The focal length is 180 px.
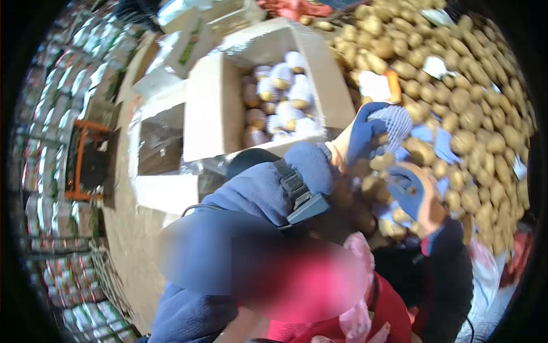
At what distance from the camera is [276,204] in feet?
0.870

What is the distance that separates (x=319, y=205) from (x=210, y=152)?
35.7 centimetres

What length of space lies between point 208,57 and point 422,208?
0.784 metres

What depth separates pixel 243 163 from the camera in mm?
405

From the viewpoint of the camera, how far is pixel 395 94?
1.509 ft

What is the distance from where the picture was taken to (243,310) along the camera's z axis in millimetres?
162

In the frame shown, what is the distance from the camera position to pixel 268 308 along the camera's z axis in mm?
180

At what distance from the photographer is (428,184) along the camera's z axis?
0.198 m

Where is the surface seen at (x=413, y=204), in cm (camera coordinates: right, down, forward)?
(23.3, 4.7, 22.3)

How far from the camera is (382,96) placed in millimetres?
574

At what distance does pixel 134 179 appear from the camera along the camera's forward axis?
0.675m

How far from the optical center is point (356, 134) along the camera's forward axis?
0.255 m

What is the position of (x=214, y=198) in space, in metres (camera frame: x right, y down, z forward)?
(-0.103, 0.038, 0.284)

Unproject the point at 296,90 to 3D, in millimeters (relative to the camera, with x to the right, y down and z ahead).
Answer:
(79, -314, 584)
